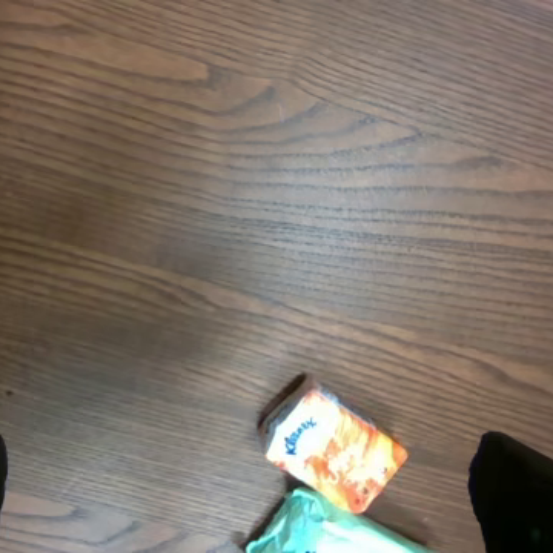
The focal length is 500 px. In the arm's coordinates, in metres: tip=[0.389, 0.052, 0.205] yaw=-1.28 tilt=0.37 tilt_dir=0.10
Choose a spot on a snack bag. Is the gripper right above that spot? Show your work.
Snack bag: at (327, 446)
Where the gripper would land: (205, 300)
Error right in the image ≈ 0.071 m
Error up in the image ≈ -0.084 m
Image right, in the arm's axes = (cos(yaw), sin(yaw)) = (cos(-1.28), sin(-1.28)) = (0.287, -0.958)
Image up, in the arm's axes = (-sin(yaw), cos(yaw)) = (0.958, 0.287)
Move = error right × image right + error up × image up = 0.071 × (0.287, -0.958) + (-0.084) × (0.958, 0.287) = (-0.060, -0.092) m
New position = tip + move = (0.389, 0.052) + (-0.060, -0.092) = (0.329, -0.040) m
Length of the move = √((-0.060)² + (-0.092)²) = 0.110 m
Lined up (within 0.02 m)? 0.110 ≥ 0.02, so no
